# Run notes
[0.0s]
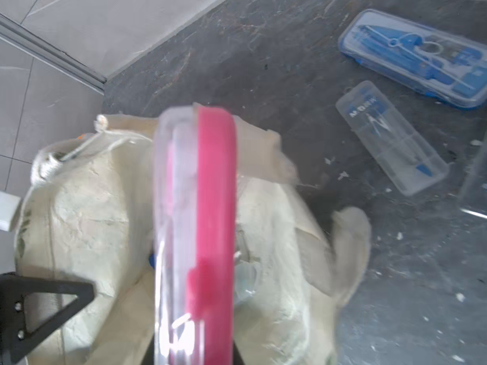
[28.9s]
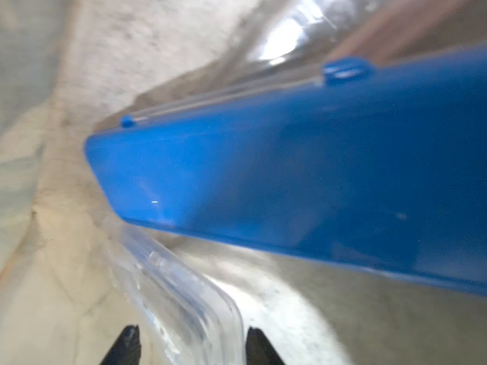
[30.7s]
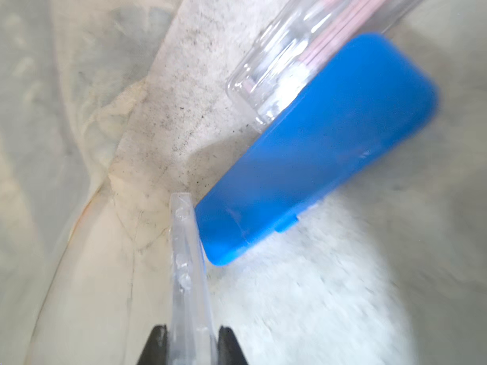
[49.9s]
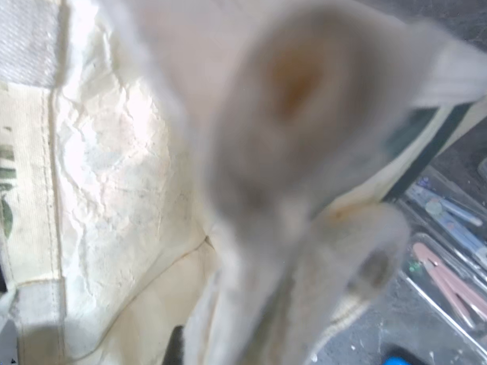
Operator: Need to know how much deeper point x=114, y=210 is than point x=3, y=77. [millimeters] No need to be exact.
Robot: Roughly 79 mm farther from the camera.
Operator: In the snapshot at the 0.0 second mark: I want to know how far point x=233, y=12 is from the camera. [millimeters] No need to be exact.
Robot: Roughly 507 mm from the viewpoint.
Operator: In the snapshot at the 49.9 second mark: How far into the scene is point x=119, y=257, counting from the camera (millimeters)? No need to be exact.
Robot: Close to 193 mm.
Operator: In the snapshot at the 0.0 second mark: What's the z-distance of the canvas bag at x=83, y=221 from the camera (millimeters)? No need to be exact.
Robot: That's 235 mm.
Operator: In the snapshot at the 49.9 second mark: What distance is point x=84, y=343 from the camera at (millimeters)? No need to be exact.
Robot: Close to 180 mm.
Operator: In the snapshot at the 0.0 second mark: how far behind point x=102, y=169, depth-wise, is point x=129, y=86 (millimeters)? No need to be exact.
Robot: Something like 430 mm.
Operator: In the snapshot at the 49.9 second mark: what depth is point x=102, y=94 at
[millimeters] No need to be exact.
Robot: That's 141 mm.
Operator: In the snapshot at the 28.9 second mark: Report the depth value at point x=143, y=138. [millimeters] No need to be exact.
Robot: Roughly 98 mm.
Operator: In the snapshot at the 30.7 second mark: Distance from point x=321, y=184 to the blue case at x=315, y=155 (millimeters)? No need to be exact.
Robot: Just about 13 mm.
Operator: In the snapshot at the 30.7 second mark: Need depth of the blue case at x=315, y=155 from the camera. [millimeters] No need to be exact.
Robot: About 131 mm.
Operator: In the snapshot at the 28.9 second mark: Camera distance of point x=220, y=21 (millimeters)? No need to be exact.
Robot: I'd say 86 mm.
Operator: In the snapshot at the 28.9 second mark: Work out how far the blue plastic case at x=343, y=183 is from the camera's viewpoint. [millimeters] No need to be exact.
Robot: The camera is 71 mm from the blue plastic case at x=343, y=183.
